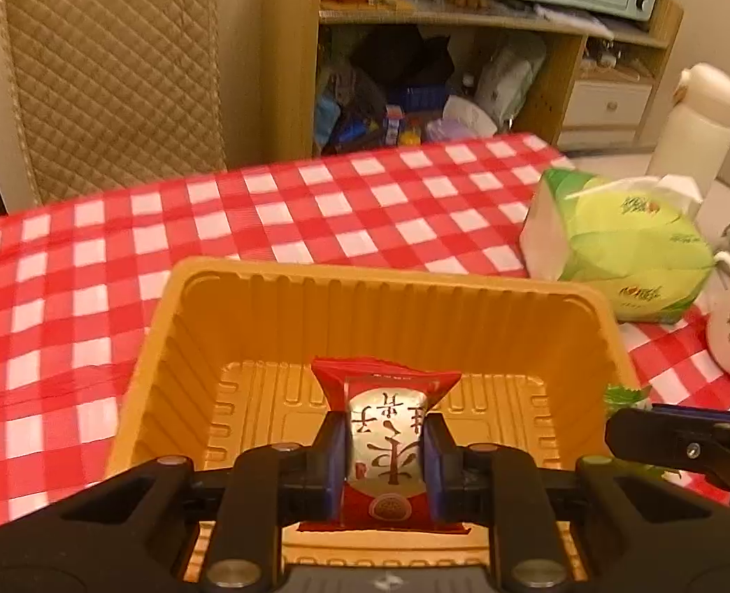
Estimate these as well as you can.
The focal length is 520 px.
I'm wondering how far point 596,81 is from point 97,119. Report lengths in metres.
About 1.069 m, straight-line.
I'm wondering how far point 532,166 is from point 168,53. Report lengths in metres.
About 0.722 m, straight-line.
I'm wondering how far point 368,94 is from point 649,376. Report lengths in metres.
About 0.970 m, straight-line.
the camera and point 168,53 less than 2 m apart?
Yep.
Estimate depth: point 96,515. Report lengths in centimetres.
It's roughly 7.6 cm from the lens.
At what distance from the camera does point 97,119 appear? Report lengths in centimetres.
Roughly 88.3 cm.
